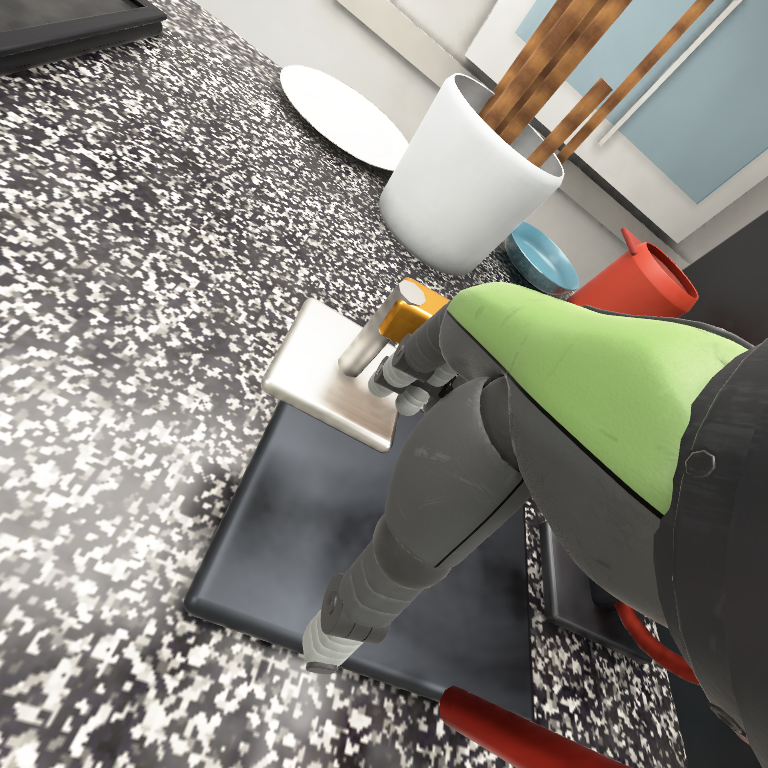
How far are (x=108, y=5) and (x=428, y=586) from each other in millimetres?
755

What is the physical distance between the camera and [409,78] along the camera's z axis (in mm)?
1184

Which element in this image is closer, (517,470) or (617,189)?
(517,470)

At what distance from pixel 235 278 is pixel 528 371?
0.398 m

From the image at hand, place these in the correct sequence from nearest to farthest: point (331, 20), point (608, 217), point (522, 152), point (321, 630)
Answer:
point (321, 630)
point (522, 152)
point (331, 20)
point (608, 217)

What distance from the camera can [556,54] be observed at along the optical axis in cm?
57.0

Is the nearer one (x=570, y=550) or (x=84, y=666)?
(x=570, y=550)

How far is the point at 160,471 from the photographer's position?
0.957ft

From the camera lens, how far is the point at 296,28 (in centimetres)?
115.1

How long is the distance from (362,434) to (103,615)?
177mm

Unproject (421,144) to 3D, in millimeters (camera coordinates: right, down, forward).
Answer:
(50, -321, 569)

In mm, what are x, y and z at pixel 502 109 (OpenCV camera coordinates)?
(155, -360, 556)

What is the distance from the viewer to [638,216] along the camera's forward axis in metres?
1.326

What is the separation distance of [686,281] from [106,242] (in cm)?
84.3

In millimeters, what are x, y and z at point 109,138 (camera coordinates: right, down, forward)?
(-280, -250, 432)

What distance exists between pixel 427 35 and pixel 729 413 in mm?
1396

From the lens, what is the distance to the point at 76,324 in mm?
314

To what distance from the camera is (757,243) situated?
2.372ft

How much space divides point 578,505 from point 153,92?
2.152 feet

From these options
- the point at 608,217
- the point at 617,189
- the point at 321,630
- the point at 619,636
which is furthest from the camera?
the point at 608,217

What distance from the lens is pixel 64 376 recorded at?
11.46 inches

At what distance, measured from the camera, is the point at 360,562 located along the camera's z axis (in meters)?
0.120

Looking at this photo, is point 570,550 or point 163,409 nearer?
point 570,550
